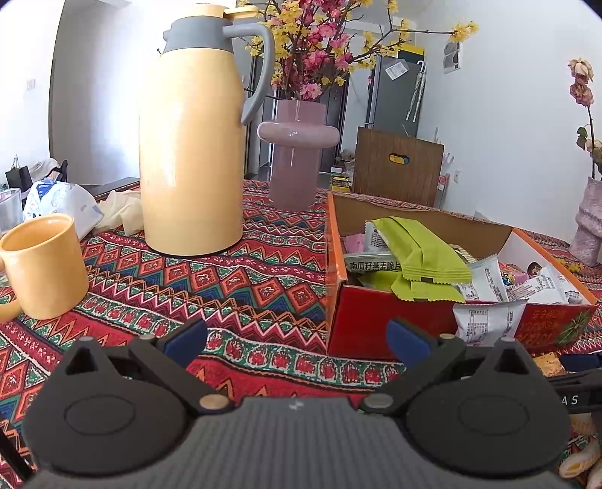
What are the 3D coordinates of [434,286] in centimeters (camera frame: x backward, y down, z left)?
(-18.0, 2.5, -9.6)

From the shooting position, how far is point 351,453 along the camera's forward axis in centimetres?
4.3

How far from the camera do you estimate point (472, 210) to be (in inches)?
58.87

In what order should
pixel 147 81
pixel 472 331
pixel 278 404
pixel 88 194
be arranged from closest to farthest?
pixel 278 404, pixel 472 331, pixel 147 81, pixel 88 194

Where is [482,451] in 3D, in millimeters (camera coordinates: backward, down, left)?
(-35, 39, -36)

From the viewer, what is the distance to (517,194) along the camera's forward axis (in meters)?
1.031

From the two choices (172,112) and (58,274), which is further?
(172,112)

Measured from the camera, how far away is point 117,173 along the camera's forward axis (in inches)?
108.72

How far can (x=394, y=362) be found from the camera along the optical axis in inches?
8.13

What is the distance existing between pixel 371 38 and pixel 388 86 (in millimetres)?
2645

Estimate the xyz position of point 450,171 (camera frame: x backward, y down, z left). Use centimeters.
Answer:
(-184.2, -59.8, -115.6)

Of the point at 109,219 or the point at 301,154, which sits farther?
the point at 301,154

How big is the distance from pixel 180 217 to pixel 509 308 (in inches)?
12.93

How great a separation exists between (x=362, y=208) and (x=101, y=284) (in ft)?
1.128

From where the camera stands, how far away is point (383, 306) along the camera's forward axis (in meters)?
0.177

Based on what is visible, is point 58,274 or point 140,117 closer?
point 58,274

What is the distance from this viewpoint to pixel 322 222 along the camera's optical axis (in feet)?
1.543

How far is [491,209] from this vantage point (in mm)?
1266

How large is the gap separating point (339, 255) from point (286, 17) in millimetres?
314

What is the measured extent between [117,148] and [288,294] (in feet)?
11.055

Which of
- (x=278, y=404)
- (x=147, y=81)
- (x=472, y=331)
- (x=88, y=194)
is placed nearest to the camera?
(x=278, y=404)

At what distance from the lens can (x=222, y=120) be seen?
274mm

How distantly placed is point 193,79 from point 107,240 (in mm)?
248
